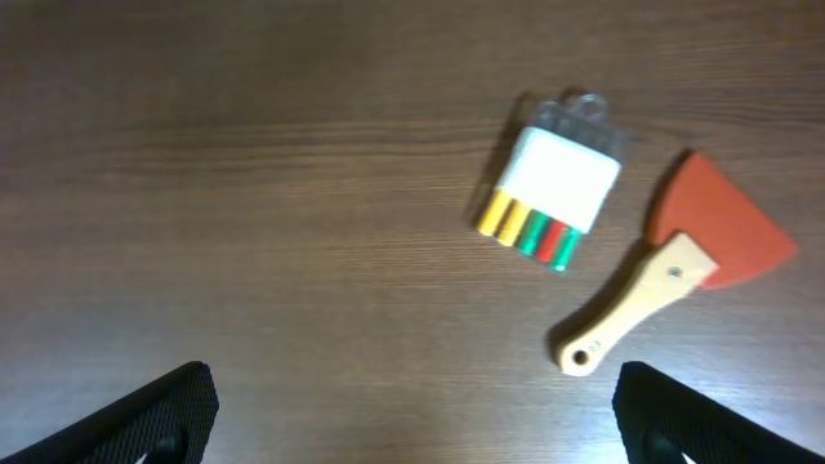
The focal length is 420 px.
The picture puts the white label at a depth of 297 mm.
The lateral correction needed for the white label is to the right.
